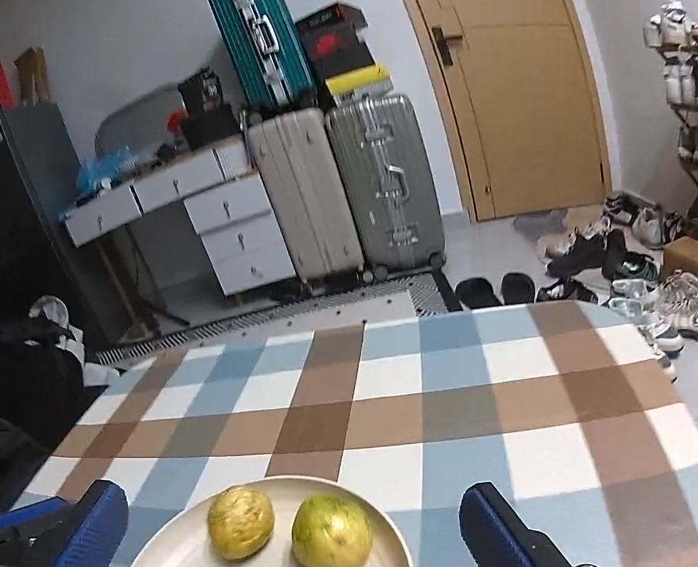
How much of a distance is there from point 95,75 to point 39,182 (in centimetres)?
71.3

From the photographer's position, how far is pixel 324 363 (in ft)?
1.485

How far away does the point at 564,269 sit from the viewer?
4.555 feet

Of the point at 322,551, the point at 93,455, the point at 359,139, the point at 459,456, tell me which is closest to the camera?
the point at 322,551

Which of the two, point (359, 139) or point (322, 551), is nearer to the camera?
point (322, 551)

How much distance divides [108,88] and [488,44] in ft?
6.495

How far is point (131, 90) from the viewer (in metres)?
1.887

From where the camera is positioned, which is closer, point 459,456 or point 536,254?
point 459,456

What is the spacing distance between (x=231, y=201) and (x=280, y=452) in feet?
4.856

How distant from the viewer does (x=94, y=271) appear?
1.918 m

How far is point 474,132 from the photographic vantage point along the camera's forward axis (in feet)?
6.533

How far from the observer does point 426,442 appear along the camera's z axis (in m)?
0.309

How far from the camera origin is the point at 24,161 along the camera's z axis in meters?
1.546

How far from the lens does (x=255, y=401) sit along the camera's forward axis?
0.418m

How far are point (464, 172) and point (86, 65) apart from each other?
2.142m

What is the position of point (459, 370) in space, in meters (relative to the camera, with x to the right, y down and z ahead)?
(0.107, 0.079, 0.383)

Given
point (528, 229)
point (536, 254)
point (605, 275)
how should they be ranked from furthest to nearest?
point (528, 229) > point (536, 254) > point (605, 275)

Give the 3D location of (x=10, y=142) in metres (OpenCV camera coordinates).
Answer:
(-1.575, -0.813, 1.473)

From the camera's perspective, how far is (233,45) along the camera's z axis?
1462 millimetres

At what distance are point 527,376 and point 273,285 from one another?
1616 millimetres

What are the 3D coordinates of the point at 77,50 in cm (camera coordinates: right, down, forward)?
(-143.5, -145.7, 176.4)

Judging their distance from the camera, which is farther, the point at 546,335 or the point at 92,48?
the point at 92,48

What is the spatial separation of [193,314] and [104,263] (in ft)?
1.921
